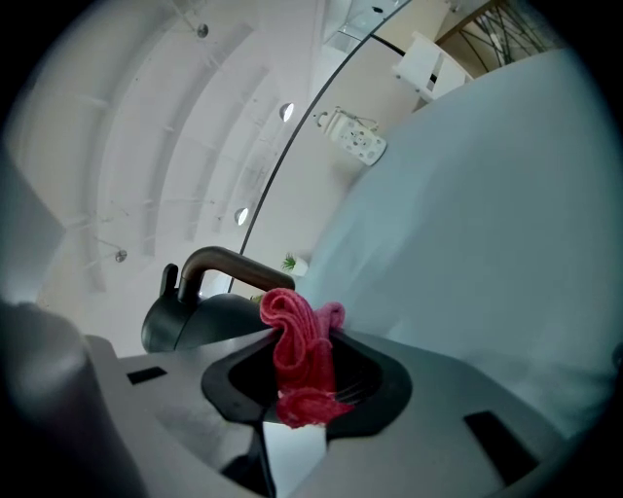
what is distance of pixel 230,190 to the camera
180.2 in or so.
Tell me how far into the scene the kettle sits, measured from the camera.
That's 4.6 in.
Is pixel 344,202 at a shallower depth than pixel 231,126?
yes
